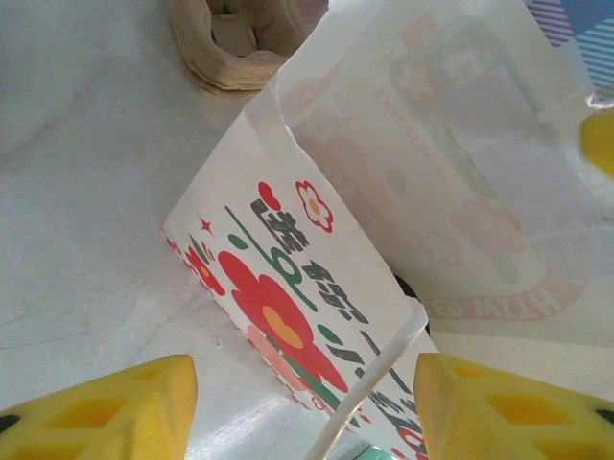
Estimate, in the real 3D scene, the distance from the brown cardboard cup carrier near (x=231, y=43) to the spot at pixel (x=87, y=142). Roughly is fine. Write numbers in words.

One hundred fifty-one millimetres.

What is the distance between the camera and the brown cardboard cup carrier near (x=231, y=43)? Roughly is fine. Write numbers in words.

Three hundred thirty-six millimetres.

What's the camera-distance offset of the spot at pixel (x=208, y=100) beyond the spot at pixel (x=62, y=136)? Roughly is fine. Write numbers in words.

Sixty-three millimetres.

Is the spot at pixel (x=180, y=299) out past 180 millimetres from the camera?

Yep.

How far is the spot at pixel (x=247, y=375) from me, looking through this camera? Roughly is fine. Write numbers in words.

Three hundred thirty-nine millimetres.

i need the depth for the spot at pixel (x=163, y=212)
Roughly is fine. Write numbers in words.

Three hundred thirty-one millimetres.

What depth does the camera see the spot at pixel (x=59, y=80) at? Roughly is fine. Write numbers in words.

Three hundred eleven millimetres.

